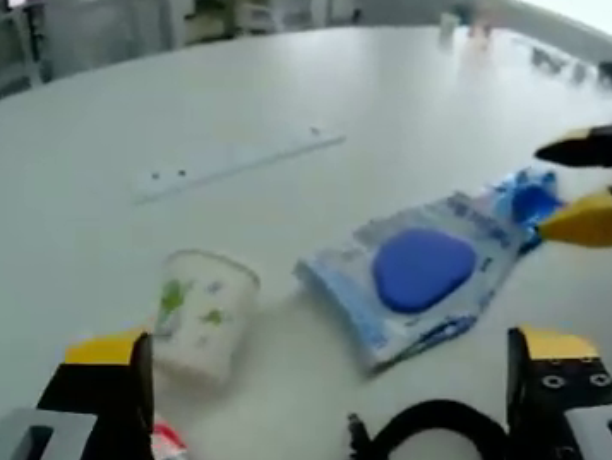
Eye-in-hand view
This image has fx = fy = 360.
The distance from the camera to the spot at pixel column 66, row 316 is 0.266 metres.
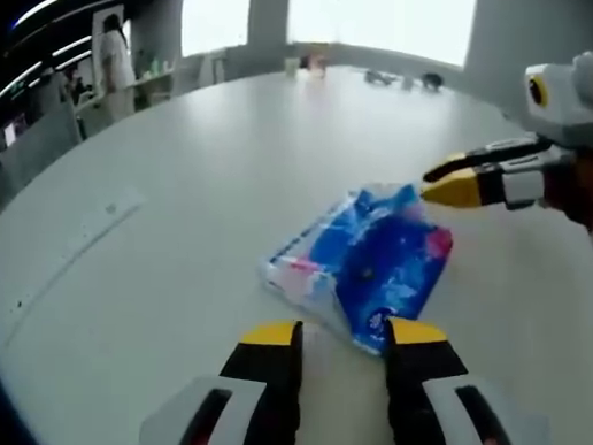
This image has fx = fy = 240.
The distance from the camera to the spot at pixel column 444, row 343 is 0.079 metres.
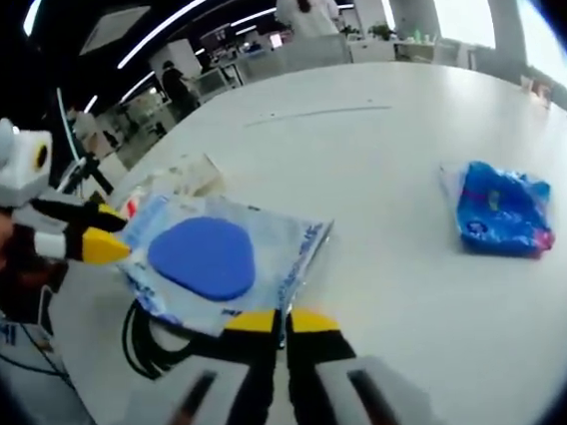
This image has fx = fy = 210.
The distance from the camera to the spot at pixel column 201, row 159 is 0.239 metres.
